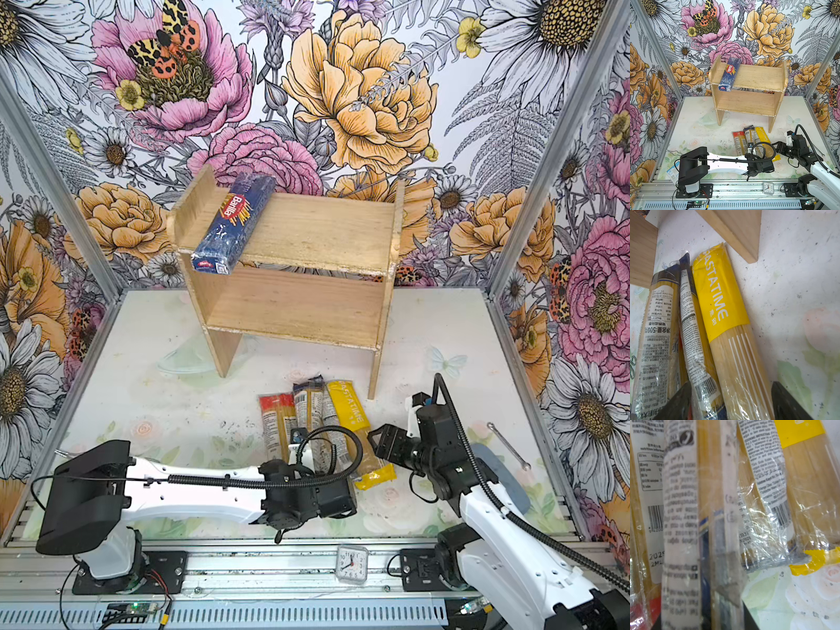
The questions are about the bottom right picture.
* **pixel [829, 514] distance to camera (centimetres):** 16
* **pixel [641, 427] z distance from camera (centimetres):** 9
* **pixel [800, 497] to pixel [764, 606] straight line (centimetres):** 11
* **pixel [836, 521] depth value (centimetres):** 16
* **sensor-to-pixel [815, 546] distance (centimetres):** 16
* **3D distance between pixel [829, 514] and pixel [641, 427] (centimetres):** 18
